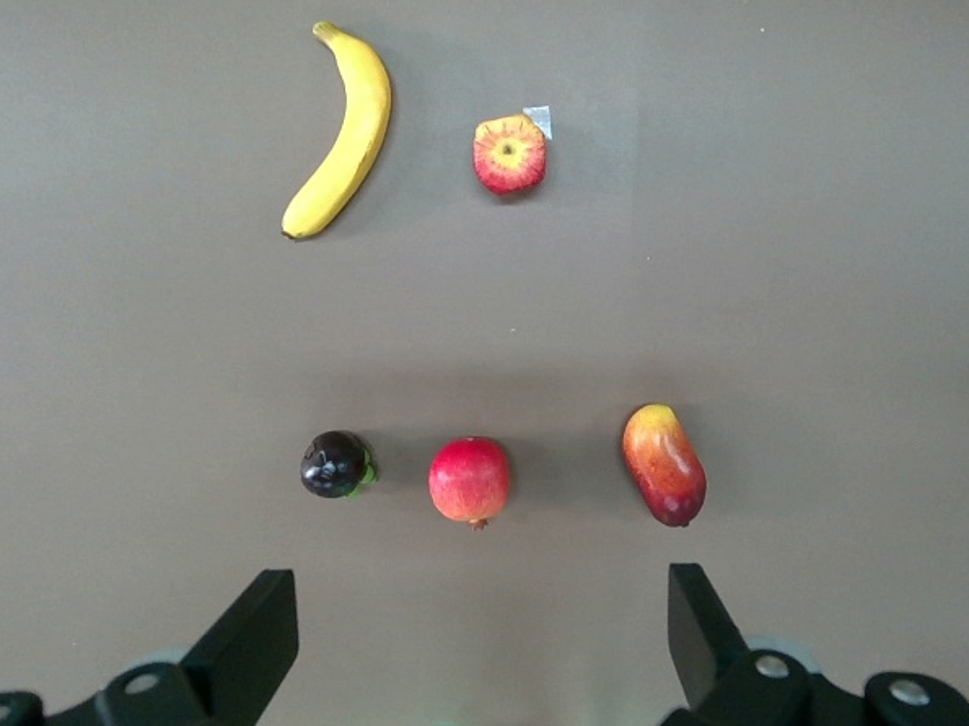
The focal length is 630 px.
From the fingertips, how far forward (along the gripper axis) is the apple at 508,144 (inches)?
15.5 in forward.
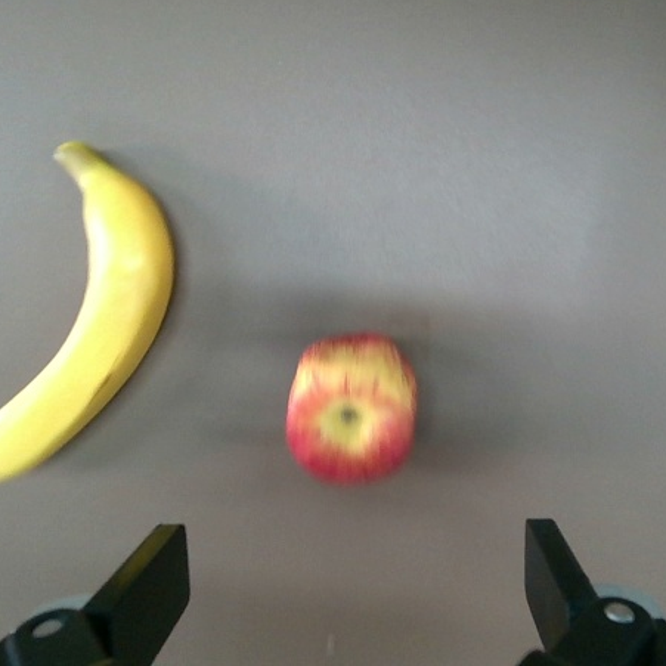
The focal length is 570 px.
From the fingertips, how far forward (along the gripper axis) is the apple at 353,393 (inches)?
4.9 in forward.
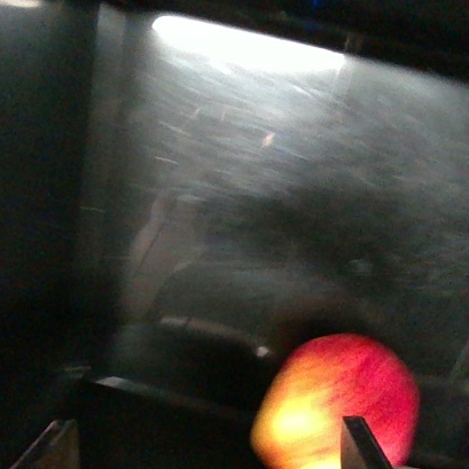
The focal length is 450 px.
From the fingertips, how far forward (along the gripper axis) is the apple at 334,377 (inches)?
2.4 in forward.
